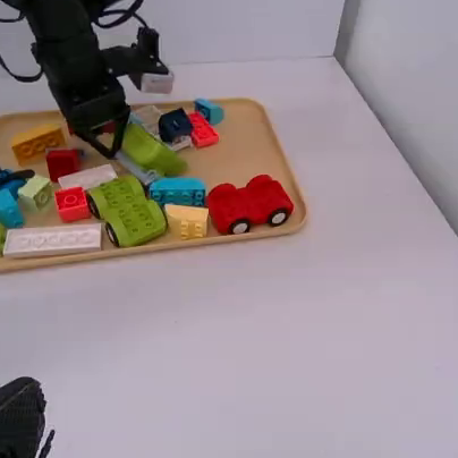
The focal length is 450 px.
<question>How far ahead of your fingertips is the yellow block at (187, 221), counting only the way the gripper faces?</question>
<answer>36.7 centimeters</answer>
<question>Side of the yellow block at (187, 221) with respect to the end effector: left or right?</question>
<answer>Left</answer>
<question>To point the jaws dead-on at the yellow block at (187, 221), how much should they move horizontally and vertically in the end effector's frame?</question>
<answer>Left: 7.5 centimeters / down: 12.1 centimeters</answer>
